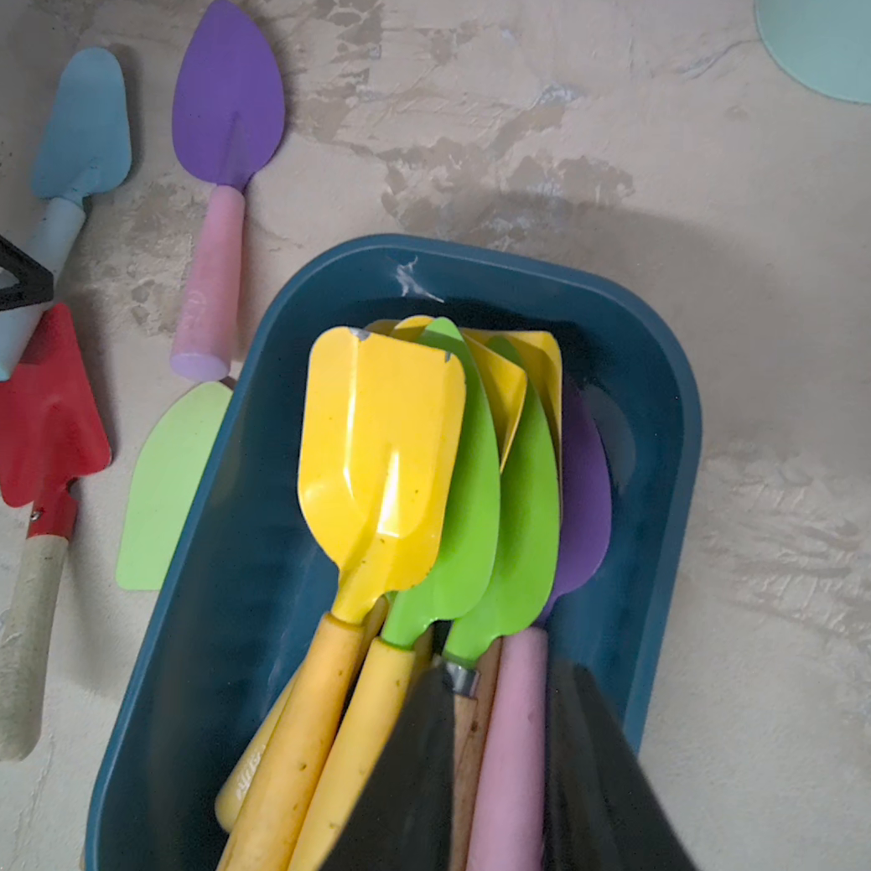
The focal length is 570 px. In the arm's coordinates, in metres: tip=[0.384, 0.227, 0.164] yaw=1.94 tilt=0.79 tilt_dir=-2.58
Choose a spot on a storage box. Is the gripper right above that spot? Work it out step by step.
Storage box: at (225, 623)
Where the gripper would land: (570, 630)
Offset right in the picture ≈ -0.134 m
Offset up in the picture ≈ 0.002 m
Picture right, in the arm's axes = (cos(yaw), sin(yaw)) = (cos(1.94), sin(1.94)) = (-0.361, 0.933)
Picture up, in the arm's axes = (-sin(yaw), cos(yaw)) = (-0.933, -0.361)
Move = offset right · picture right + offset up · picture up = -0.134 · (-0.361, 0.933) + 0.002 · (-0.933, -0.361) = (0.047, -0.126) m
Target = tip + move = (0.384, 0.227) + (0.047, -0.126) = (0.431, 0.101) m
Distance to move = √(0.047² + (-0.126)²) = 0.134 m
Lined up (within 0.02 m)? 0.134 ≥ 0.02, so no
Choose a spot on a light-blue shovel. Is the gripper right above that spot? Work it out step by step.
Light-blue shovel: at (83, 120)
Where the gripper would land: (570, 630)
Offset right in the picture ≈ -0.288 m
Offset up in the picture ≈ 0.265 m
Picture right, in the arm's axes = (cos(yaw), sin(yaw)) = (cos(1.94), sin(1.94)) = (-0.361, 0.933)
Picture up, in the arm's axes = (-sin(yaw), cos(yaw)) = (-0.933, -0.361)
Move = offset right · picture right + offset up · picture up = -0.288 · (-0.361, 0.933) + 0.265 · (-0.933, -0.361) = (-0.143, -0.364) m
Target = tip + move = (0.384, 0.227) + (-0.143, -0.364) = (0.241, -0.137) m
Distance to move = √((-0.143)² + (-0.364)²) = 0.391 m
Lined up (within 0.02 m)? 0.391 ≥ 0.02, so no
